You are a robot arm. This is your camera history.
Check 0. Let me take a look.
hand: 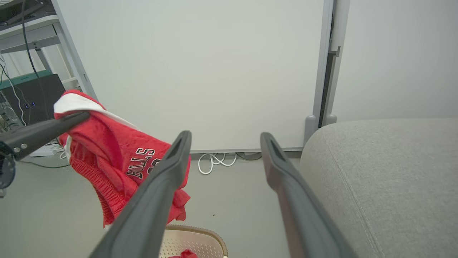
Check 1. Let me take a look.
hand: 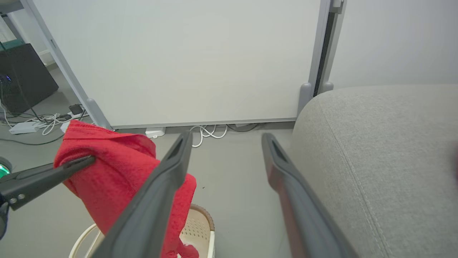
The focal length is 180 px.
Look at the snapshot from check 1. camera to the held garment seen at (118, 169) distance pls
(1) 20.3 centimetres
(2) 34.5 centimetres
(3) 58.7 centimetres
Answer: 1
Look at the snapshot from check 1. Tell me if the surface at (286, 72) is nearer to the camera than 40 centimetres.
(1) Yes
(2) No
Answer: 2
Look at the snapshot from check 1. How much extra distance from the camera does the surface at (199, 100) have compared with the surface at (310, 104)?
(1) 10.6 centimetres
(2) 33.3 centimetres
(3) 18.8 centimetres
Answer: 2
